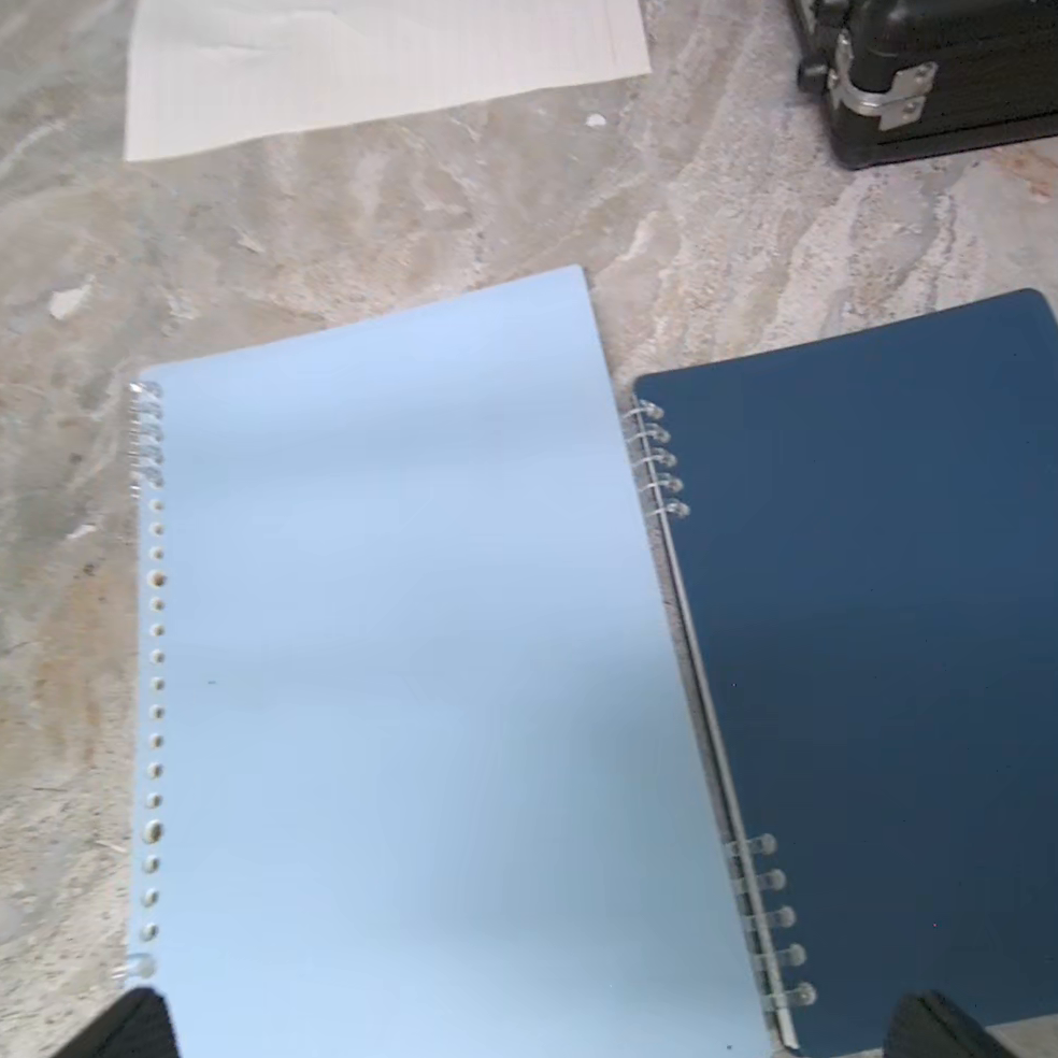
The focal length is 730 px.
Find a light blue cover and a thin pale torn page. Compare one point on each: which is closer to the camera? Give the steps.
Light blue cover: pixel (442, 916), depth ≈ 22.6 cm
Thin pale torn page: pixel (256, 60), depth ≈ 36.7 cm
Compare the depths: 22.6 < 36.7
Answer: light blue cover
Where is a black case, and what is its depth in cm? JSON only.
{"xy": [937, 66], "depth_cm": 25.5}
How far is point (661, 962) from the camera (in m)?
0.215
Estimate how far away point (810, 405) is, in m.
0.268
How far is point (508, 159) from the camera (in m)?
0.327
